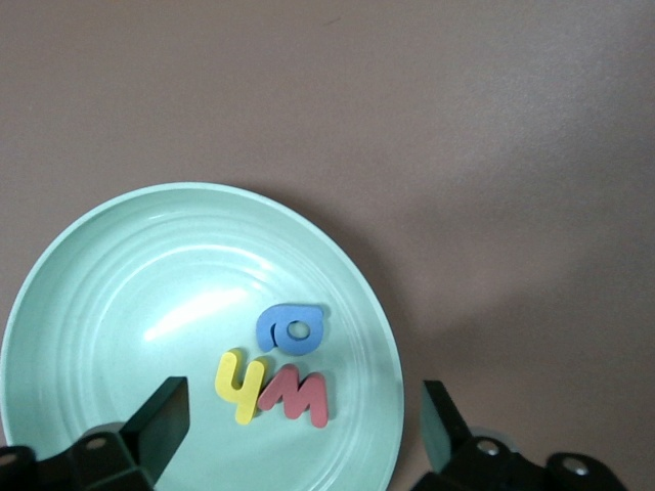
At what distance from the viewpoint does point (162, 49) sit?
8.35 inches

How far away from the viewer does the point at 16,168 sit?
224 mm

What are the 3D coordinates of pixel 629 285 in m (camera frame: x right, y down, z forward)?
(0.141, 0.017, 0.185)

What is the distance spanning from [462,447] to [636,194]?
15.5cm

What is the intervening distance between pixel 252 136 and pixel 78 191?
0.343ft

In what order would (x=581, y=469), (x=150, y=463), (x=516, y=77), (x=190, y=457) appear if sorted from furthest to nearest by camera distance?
(x=190, y=457) → (x=516, y=77) → (x=150, y=463) → (x=581, y=469)

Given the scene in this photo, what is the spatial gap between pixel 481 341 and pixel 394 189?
86mm

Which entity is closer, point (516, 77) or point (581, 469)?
point (581, 469)

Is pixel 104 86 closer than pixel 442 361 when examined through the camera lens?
No

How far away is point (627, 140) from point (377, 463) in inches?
7.49

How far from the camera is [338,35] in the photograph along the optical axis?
0.657 ft

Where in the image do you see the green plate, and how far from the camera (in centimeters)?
[123, 266], 20.9 centimeters

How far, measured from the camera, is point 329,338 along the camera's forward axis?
0.197 metres

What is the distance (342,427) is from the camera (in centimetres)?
19.7

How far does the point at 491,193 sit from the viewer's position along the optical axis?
192 millimetres

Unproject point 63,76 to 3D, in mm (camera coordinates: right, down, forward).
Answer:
(-149, -97, 220)

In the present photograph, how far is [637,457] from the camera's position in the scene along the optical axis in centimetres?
18.6

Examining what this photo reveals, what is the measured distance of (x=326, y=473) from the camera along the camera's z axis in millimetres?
197
